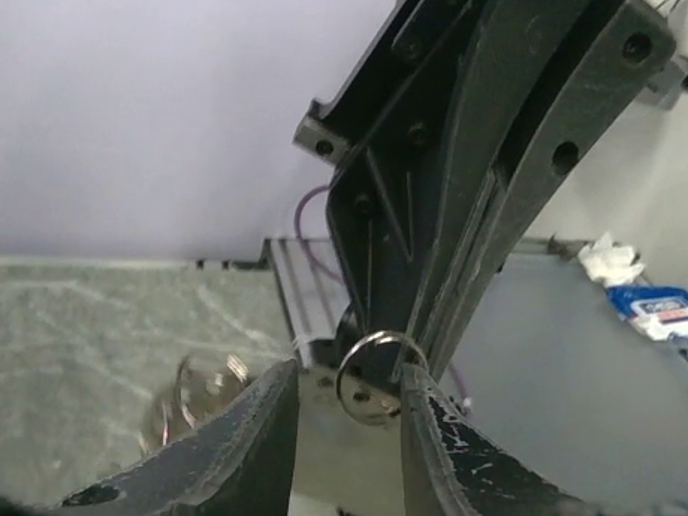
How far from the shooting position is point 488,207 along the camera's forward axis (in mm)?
166

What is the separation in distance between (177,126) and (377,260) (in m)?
0.556

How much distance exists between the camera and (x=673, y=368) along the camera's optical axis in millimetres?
784

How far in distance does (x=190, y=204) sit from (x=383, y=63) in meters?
0.583

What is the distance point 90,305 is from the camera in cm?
65.0

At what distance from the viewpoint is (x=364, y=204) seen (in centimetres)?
20.1

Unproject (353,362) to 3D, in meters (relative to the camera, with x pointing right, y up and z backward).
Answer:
(0.003, -0.027, -0.166)

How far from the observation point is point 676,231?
3.783 ft

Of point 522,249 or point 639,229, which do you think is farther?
point 639,229

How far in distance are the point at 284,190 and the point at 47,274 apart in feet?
0.893

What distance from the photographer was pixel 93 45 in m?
0.628

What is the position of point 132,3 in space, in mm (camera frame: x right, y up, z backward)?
(-193, 233, -616)

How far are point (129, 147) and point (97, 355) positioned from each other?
226mm

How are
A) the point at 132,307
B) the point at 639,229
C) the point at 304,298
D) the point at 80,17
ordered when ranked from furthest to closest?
the point at 639,229, the point at 304,298, the point at 132,307, the point at 80,17

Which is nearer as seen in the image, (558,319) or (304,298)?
(304,298)

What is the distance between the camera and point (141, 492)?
0.076m

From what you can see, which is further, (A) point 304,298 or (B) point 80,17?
(A) point 304,298

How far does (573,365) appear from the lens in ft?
2.430

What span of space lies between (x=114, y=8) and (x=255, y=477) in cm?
61.4

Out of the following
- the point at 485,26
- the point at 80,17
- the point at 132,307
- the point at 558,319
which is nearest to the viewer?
the point at 485,26

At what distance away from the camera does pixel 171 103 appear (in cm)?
67.9

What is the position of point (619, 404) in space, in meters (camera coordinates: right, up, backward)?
(0.311, -0.165, -0.701)

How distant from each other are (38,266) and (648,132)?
88.4 cm
